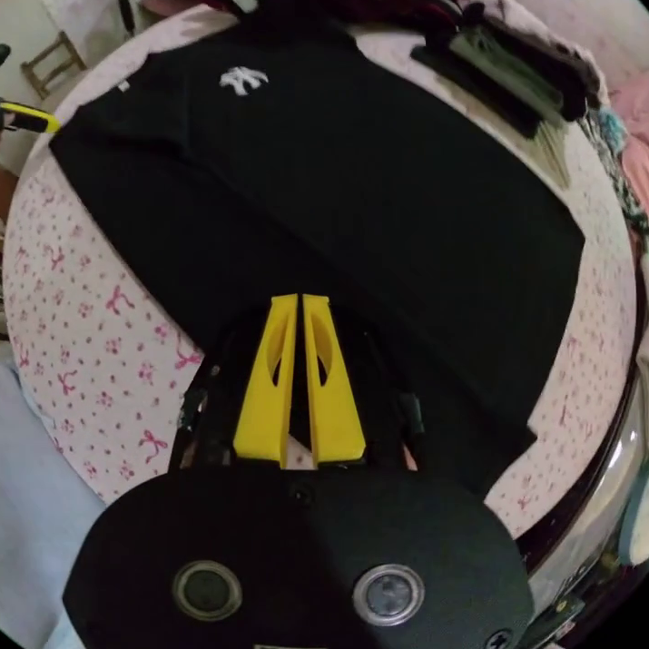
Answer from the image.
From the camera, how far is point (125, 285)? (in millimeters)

191

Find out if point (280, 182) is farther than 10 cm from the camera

Yes.

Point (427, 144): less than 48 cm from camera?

Yes.

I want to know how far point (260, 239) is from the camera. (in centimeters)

20.4

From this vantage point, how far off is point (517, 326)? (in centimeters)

22.7

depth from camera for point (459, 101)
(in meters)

0.274

